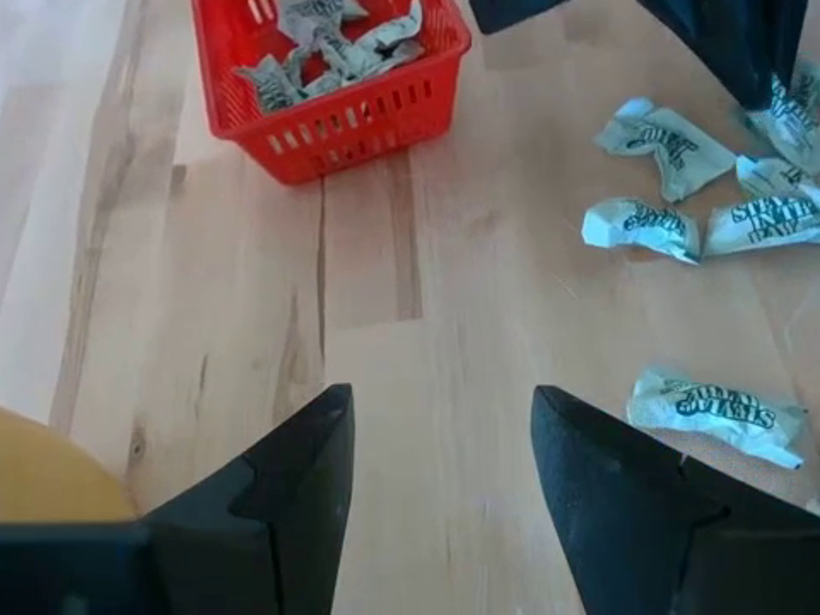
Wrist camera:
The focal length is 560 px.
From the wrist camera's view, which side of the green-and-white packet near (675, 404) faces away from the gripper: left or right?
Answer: right
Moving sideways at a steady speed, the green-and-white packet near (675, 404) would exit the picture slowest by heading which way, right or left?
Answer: left
